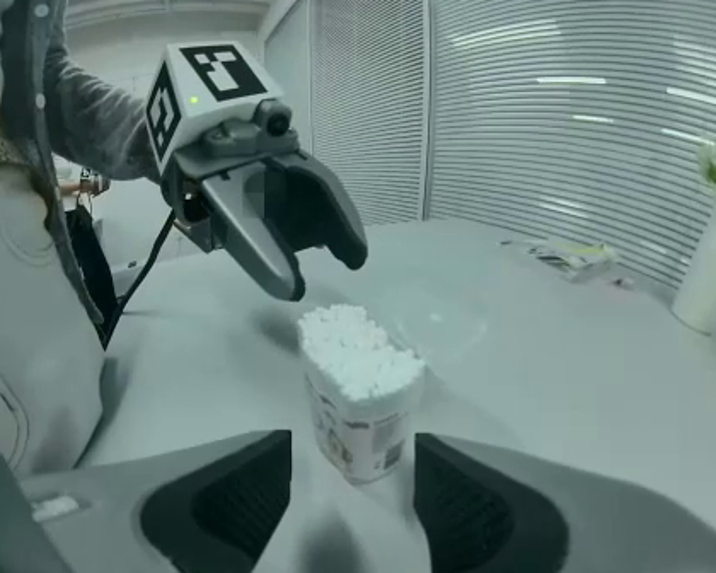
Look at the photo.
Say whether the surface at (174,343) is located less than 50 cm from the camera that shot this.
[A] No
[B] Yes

[B] Yes

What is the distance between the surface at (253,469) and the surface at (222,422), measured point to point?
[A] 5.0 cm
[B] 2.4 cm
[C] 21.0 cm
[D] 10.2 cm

[D] 10.2 cm

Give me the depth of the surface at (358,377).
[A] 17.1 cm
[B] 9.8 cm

[B] 9.8 cm

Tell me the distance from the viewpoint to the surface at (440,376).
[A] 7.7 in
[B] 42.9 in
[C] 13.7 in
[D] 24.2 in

[A] 7.7 in

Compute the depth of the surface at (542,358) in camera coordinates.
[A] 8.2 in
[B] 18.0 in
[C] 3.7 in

[A] 8.2 in

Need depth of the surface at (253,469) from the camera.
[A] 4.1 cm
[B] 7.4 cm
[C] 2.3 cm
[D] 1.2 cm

[B] 7.4 cm

